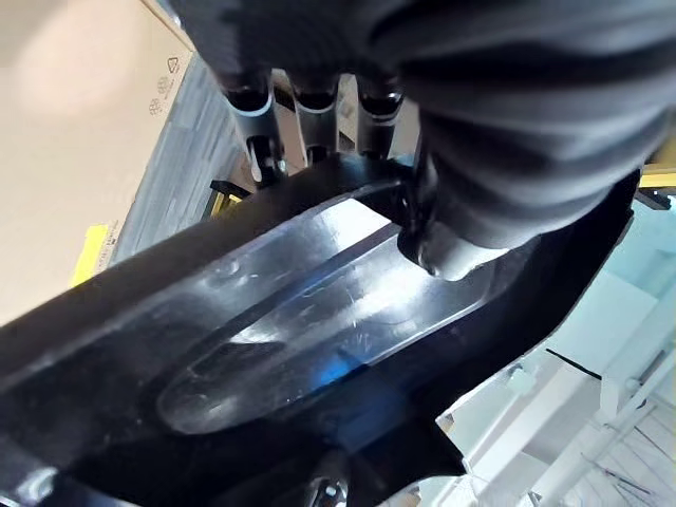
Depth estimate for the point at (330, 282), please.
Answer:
14.8 cm
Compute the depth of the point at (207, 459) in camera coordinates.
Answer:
17.1 cm
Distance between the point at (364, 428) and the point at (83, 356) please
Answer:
15.3 cm
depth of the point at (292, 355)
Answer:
16.6 cm
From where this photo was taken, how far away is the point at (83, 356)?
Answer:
10.5 cm
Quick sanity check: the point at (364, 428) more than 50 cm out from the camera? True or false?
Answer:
false
